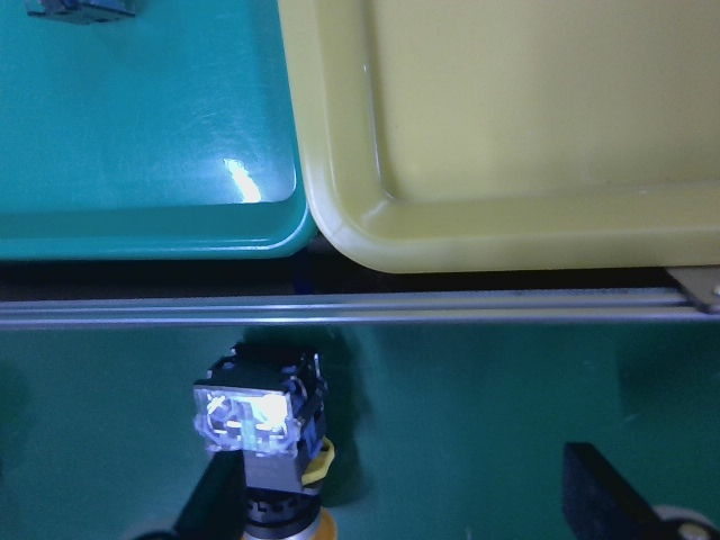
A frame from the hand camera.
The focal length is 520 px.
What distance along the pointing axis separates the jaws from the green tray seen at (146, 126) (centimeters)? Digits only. 10.5
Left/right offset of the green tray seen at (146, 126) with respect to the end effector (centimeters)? left by 11.6
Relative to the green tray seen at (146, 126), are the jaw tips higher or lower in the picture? lower
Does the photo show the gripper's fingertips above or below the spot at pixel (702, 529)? above
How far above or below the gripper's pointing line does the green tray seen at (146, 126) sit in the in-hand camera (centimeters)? up by 11.6
